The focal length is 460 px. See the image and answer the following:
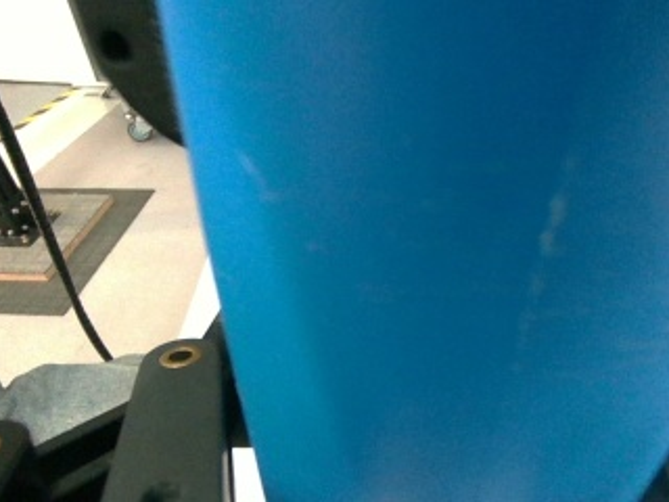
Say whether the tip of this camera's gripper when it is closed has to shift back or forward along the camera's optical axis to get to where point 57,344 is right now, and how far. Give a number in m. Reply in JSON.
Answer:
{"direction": "forward", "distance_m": 0.960}

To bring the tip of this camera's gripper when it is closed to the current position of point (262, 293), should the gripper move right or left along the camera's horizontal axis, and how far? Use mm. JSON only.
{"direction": "left", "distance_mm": 24}

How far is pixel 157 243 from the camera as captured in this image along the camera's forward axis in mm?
1362

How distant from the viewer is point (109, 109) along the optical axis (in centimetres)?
217.9

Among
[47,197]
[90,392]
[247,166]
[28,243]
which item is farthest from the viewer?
[47,197]

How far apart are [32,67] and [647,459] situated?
122.67 inches

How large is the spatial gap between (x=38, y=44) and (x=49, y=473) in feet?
9.741

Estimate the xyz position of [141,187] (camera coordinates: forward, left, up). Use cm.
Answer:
(161.6, 67.0, 22.2)

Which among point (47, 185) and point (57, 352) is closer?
point (57, 352)

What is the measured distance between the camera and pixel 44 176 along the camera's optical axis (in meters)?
1.701

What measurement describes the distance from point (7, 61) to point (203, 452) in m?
3.183

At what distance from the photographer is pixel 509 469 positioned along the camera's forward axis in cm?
6.4

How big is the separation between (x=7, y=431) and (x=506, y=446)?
69mm

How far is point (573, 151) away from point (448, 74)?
0.013 metres

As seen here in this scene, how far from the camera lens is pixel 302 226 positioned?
4.9 cm

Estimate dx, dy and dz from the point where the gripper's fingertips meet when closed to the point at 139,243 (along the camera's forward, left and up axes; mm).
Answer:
(1254, 587, 28)

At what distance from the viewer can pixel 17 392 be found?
1.051ft

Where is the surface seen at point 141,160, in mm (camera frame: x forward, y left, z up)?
(1787, 741, 350)

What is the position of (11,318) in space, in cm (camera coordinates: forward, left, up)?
(114.1, 78.3, -16.6)

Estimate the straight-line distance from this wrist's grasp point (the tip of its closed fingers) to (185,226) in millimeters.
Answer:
1394

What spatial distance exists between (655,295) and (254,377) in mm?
51

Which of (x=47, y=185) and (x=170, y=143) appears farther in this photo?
(x=170, y=143)

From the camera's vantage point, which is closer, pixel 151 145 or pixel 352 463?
pixel 352 463

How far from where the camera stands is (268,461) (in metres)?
0.074

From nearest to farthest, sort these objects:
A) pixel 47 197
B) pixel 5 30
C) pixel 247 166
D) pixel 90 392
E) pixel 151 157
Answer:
pixel 247 166 < pixel 90 392 < pixel 47 197 < pixel 151 157 < pixel 5 30

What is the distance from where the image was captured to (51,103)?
2271 mm

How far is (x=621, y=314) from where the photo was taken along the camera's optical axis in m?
0.048
